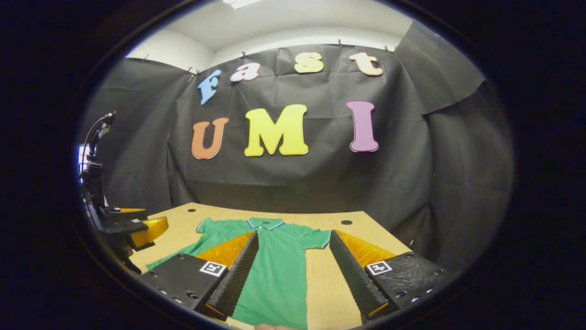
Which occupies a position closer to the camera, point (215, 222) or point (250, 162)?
point (215, 222)

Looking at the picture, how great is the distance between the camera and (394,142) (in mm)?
624

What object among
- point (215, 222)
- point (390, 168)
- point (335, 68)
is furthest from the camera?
point (335, 68)

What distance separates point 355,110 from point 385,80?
0.378m

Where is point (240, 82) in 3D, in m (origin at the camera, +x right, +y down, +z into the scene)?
(-0.387, -0.698, 0.817)

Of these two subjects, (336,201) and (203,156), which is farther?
(203,156)

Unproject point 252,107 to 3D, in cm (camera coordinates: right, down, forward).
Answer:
(-26.1, -43.3, 79.8)

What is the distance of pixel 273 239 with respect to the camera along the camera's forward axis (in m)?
0.481

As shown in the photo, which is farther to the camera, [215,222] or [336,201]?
[336,201]

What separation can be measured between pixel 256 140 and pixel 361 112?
0.598 meters

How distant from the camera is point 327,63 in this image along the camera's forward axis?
28.48 inches

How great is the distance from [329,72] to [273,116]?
50.2cm

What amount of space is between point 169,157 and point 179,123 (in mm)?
324

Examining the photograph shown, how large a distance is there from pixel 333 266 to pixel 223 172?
0.767 m

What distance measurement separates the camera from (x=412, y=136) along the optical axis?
587 millimetres

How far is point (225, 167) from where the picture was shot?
792mm

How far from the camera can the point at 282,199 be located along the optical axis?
76.1 centimetres

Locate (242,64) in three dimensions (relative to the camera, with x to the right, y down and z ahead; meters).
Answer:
(-0.422, -0.966, 0.842)

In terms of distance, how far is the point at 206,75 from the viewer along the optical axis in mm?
894

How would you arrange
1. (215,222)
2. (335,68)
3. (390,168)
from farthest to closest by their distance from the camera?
(335,68), (390,168), (215,222)

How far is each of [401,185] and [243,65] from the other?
1440mm

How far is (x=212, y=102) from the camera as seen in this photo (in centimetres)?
85.2

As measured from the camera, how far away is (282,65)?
2.558ft
